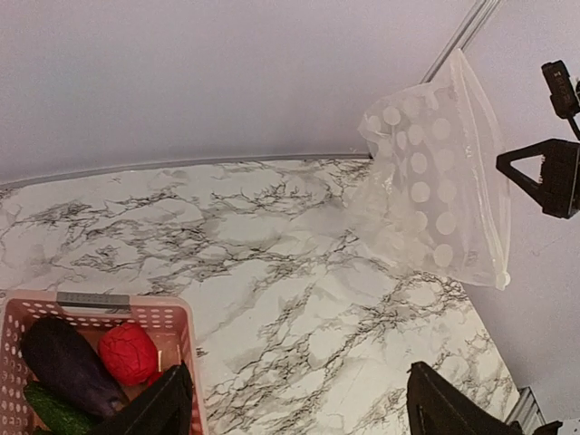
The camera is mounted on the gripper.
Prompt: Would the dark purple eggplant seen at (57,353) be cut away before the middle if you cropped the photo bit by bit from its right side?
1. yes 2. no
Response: 2.

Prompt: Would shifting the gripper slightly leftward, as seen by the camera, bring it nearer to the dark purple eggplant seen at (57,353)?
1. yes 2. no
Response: 1.

